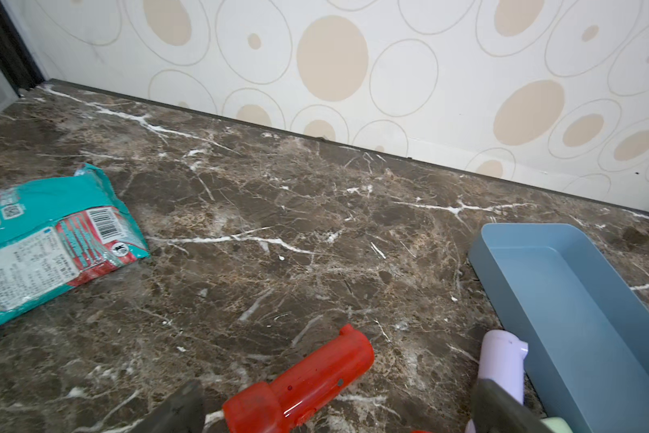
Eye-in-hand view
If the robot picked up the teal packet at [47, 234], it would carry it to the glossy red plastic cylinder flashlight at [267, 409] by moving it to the right in the frame.
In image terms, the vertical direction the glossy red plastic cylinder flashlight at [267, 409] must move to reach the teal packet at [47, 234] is up.
